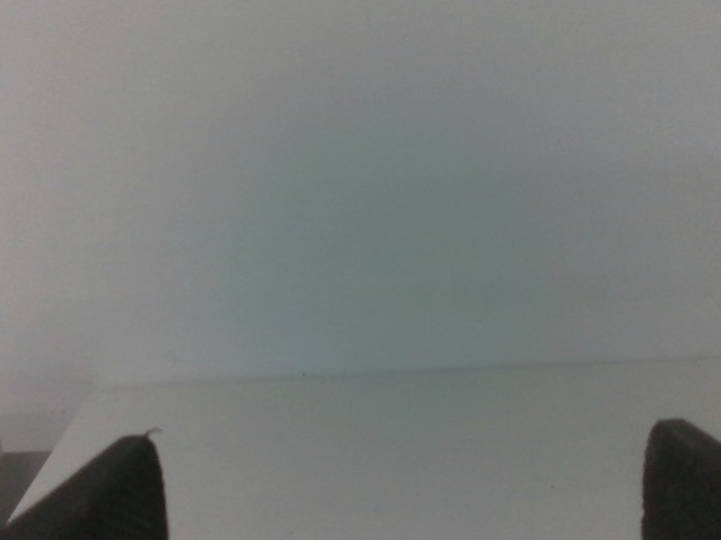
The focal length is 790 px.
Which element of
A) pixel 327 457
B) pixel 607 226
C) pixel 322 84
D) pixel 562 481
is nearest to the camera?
pixel 562 481

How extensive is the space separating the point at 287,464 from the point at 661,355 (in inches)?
13.05

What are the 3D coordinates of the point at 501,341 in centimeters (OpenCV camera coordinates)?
(11.7, 5.9, 64.9)

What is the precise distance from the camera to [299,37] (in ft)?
1.864

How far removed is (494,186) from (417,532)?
27.2 centimetres

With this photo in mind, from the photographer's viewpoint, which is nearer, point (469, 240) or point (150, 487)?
point (150, 487)

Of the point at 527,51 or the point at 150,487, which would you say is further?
the point at 527,51

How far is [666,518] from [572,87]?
0.515m

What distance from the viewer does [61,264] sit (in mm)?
623

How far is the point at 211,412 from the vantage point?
0.607 m

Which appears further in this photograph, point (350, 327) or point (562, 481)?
point (350, 327)

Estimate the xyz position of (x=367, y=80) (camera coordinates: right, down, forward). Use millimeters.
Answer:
(5, -139, 578)

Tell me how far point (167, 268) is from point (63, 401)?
15.2cm

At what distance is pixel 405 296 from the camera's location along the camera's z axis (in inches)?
24.99

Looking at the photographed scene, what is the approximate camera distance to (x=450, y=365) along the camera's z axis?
25.83 inches

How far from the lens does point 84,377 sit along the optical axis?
656mm

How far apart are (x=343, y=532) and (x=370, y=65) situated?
32.4 cm

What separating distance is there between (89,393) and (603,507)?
0.419 meters

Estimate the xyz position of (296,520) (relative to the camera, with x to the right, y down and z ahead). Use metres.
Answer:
(-0.039, 0.151, 0.473)

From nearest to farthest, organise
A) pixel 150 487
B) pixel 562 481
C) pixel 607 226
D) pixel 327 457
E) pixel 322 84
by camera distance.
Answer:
pixel 150 487
pixel 562 481
pixel 327 457
pixel 322 84
pixel 607 226

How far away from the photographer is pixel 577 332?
648 millimetres

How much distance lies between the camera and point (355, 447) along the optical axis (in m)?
0.551

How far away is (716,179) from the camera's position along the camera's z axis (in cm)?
60.6
